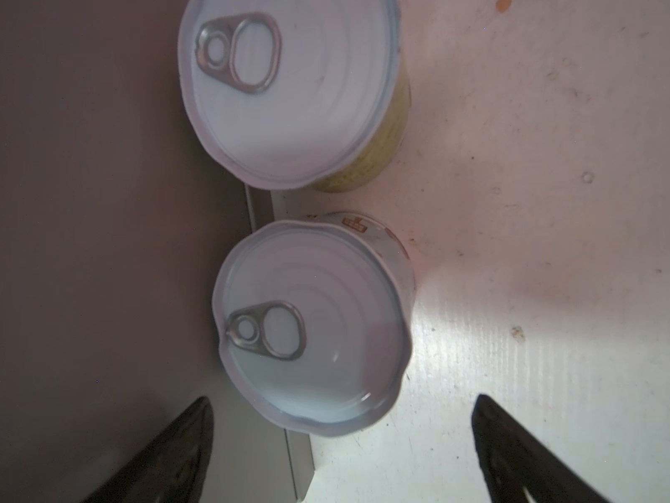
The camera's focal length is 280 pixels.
> At what distance from the camera does the yellow-green can at (290, 91) appear? In centimeters, please. A rough figure will do.
9 centimetres
> How far apart, point to point, are the yellow-green can at (290, 91) and the surface at (51, 341)? In centimeters, please. A rough figure will do.
9 centimetres
> Measure how far the surface at (162, 372) and the surface at (94, 95) are from each other. In centimeters, please. A rough figure will do.
8 centimetres
> Find the distance between the surface at (573, 136) and the surface at (301, 103). In centimeters, please. A rough figure will do.
11 centimetres
> Of the two, the surface at (162, 372) and the surface at (51, 341), which is closest to the camera?
The surface at (51, 341)
> For the log: distance between the surface at (323, 127) and the surface at (449, 418)? In centimeters, please. A rough figure will do.
15 centimetres
